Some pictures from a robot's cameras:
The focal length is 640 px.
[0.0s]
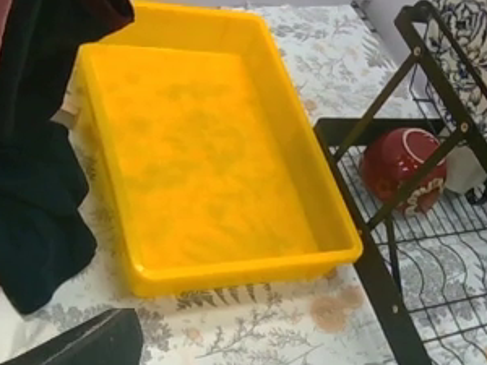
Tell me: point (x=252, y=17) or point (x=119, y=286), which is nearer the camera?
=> point (x=119, y=286)
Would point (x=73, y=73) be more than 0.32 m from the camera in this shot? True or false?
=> true
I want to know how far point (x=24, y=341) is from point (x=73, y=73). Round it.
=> 0.31 m
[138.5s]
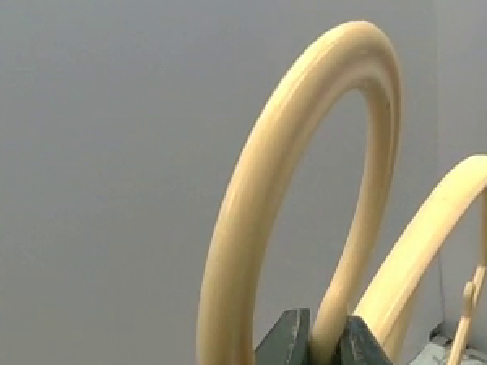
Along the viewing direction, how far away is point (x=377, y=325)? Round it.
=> 0.12 m
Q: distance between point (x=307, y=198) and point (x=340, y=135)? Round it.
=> 0.08 m
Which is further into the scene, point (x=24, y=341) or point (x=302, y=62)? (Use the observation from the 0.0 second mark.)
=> point (x=302, y=62)
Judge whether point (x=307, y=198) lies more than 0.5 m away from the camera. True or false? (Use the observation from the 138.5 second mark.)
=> true
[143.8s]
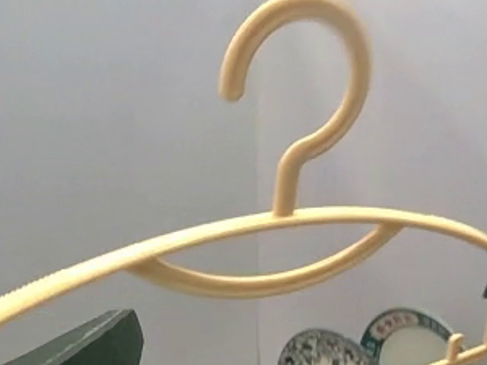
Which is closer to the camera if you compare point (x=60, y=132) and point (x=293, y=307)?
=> point (x=60, y=132)
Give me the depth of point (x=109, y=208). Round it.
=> 0.93 m
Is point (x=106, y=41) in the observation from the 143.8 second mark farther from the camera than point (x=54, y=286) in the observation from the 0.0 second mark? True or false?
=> true
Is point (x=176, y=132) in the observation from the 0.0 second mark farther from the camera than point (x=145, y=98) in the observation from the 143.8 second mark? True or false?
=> false
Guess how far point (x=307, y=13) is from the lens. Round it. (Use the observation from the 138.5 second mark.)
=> 0.65 m
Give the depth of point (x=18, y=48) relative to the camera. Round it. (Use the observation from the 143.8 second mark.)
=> 0.81 m
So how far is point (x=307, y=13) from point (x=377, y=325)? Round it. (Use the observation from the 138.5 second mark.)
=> 0.57 m
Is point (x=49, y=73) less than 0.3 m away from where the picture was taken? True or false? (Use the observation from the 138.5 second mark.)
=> false
